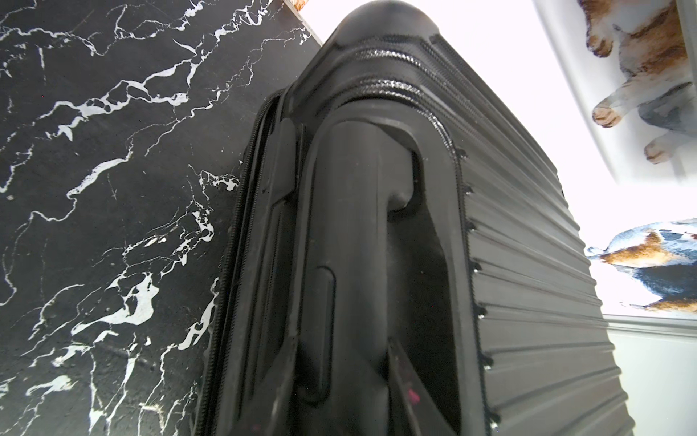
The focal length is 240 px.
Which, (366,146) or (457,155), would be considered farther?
(457,155)

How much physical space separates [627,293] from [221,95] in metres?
0.96

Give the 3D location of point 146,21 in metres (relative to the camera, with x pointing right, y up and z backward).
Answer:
(-0.206, 0.189, -0.257)

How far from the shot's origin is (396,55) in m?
0.13

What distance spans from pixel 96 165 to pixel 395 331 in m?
0.27

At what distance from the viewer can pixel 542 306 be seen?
174 mm

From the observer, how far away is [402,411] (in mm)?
66

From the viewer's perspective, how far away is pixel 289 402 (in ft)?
0.25

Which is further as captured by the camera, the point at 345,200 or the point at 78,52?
the point at 78,52

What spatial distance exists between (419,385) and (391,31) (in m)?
0.15

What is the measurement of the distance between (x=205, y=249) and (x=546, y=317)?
0.965ft

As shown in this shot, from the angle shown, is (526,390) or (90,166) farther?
(90,166)

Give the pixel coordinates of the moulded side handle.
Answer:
(358,226)

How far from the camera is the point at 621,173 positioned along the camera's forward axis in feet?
1.37

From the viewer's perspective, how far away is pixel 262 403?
0.06 metres

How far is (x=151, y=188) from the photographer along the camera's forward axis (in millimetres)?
230

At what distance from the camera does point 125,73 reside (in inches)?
9.31

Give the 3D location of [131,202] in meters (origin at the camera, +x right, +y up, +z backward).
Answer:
(-0.189, 0.009, -0.219)
